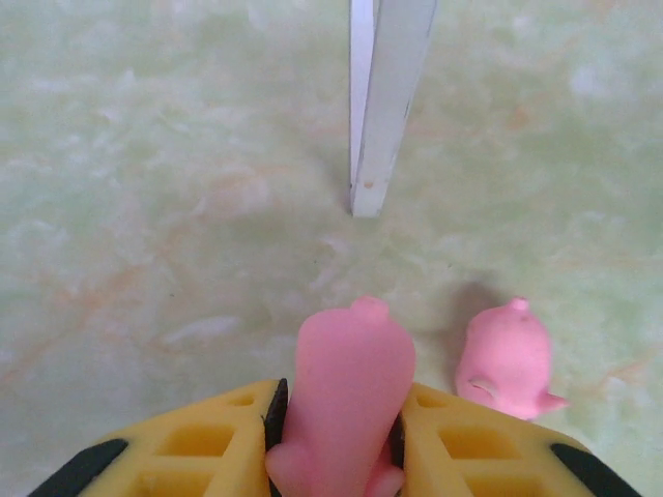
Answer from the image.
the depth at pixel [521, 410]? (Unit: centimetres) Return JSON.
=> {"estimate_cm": 13.5}
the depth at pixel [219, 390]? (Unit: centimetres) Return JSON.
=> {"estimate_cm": 15.8}
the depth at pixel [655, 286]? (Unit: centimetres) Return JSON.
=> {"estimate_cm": 17.4}
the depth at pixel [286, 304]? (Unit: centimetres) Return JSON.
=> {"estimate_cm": 16.9}
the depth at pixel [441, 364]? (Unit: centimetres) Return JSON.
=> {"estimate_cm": 16.3}
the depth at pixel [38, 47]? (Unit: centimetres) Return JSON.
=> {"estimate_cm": 20.2}
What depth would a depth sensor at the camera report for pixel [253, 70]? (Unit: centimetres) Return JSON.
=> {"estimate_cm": 20.1}
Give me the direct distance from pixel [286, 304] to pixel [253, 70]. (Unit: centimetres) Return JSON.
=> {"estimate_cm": 11.8}
